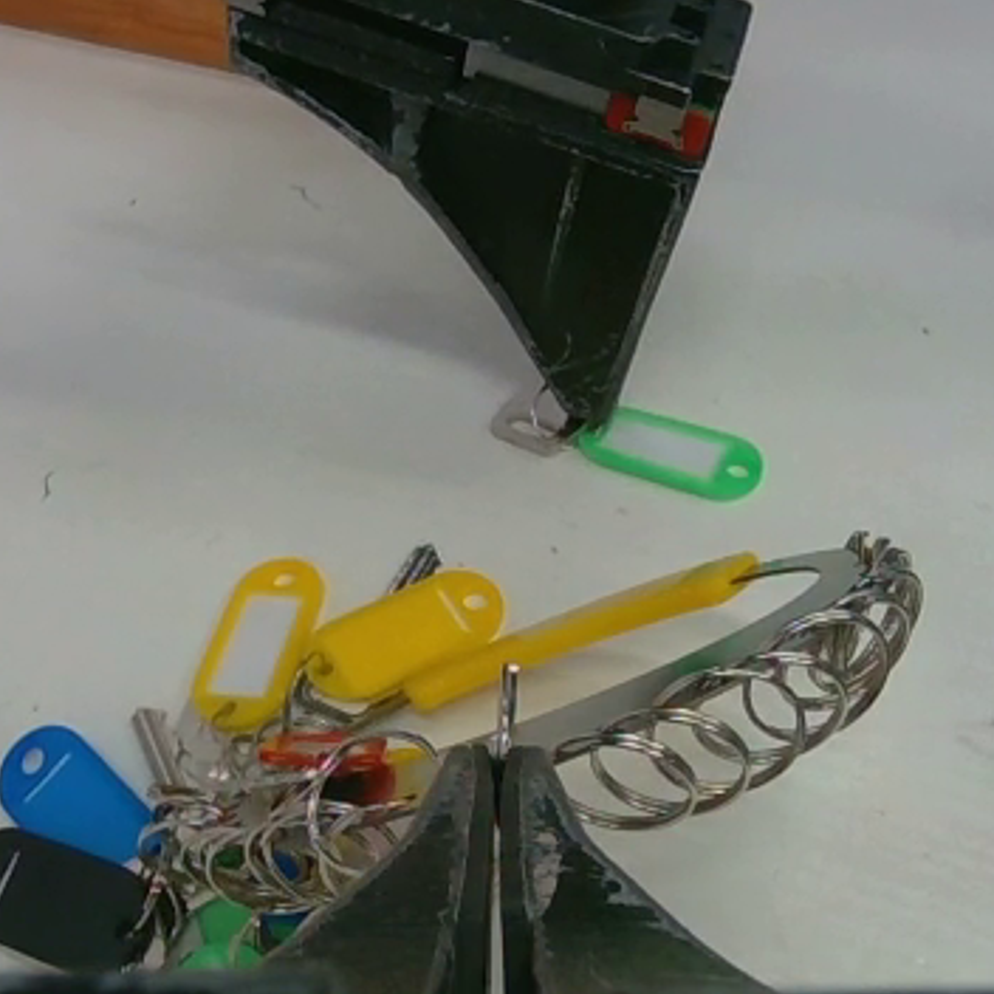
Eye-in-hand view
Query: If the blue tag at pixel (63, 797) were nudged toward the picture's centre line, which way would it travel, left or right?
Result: right
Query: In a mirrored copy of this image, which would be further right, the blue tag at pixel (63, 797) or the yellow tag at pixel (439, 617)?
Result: the blue tag
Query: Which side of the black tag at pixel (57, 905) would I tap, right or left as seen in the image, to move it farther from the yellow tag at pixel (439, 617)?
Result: right
